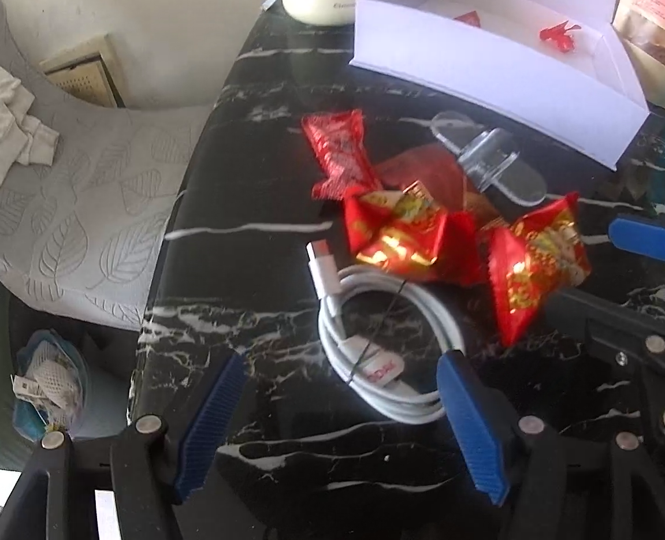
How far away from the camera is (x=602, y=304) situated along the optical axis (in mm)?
92

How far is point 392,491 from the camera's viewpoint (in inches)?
4.60

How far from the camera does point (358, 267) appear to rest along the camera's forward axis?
15.0 centimetres

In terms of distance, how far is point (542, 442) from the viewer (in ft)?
0.21

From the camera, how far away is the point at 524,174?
159 millimetres

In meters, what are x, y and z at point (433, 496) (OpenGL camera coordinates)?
(0.039, -0.089, -0.114)

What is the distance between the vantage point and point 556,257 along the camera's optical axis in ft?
0.41

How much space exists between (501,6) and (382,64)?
8.61 inches

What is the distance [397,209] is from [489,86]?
0.14 m

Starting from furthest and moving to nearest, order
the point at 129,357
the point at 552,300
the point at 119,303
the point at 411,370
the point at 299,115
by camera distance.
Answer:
the point at 129,357, the point at 119,303, the point at 299,115, the point at 411,370, the point at 552,300

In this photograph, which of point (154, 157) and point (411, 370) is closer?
point (411, 370)

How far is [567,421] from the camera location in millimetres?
123

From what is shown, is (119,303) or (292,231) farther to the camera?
(119,303)

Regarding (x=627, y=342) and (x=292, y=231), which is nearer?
(x=627, y=342)

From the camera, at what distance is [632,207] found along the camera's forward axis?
17.5 cm

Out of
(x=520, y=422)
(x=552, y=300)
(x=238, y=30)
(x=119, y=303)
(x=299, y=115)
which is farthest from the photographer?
(x=238, y=30)

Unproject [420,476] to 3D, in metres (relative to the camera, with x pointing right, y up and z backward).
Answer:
(0.034, -0.081, -0.119)

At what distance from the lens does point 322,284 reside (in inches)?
5.35

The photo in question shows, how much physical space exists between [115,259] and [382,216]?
50.0 centimetres

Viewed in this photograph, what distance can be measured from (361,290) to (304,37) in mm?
245

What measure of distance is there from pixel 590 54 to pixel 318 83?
325mm

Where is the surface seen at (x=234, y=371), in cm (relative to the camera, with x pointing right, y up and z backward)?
(-3.1, -3.2, -10.6)
